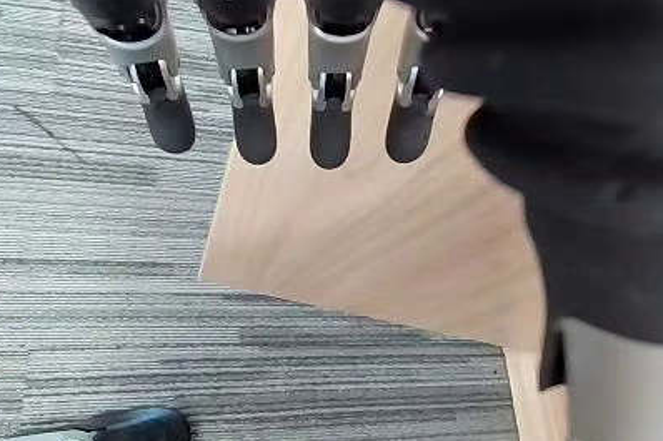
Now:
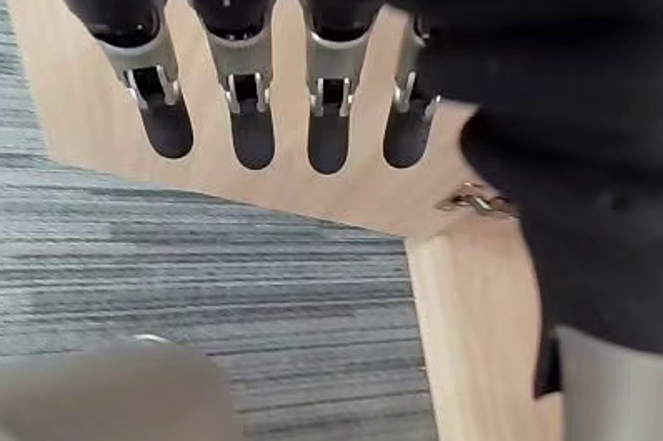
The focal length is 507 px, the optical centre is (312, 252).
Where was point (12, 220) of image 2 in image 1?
[157, 326]
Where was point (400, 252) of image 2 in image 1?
[498, 354]
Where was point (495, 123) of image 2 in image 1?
on the gripper
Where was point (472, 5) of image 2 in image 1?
on the gripper
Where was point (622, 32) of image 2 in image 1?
on the gripper
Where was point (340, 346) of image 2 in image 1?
out of view
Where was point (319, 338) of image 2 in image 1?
out of view
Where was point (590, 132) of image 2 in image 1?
on the gripper
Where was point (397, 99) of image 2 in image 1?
on the gripper
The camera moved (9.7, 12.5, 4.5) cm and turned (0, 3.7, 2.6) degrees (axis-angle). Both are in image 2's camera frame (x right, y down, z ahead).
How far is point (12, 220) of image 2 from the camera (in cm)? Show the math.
In image 1: (157, 326)
Lens distortion: small
Without the rotation = (157, 326) rotated by (0, -3.7, -2.6) degrees = (124, 335)
Shift in y = 335 - 220 = 115 px
Pixels from centre = 335 - 252 = 83 px
Depth = (focal length * move down - pixels from centre * move ahead) / shift = (507 * 12.5 - 83 * 4.5) / 115 = (6337.5 - 373.5) / 115 = 5964 / 115 = 51.9 cm
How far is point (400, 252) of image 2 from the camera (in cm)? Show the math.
In image 1: (498, 354)
Lens distortion: small
Without the rotation = (498, 354) rotated by (0, -3.7, -2.6) degrees = (466, 344)
Shift in y = 344 - 252 = 92 px
Pixels from centre = 344 - 252 = 92 px
Depth = (focal length * move down - pixels from centre * move ahead) / shift = (507 * 12.5 - 92 * 4.5) / 92 = (6337.5 - 414) / 92 = 5923.5 / 92 = 64.4 cm
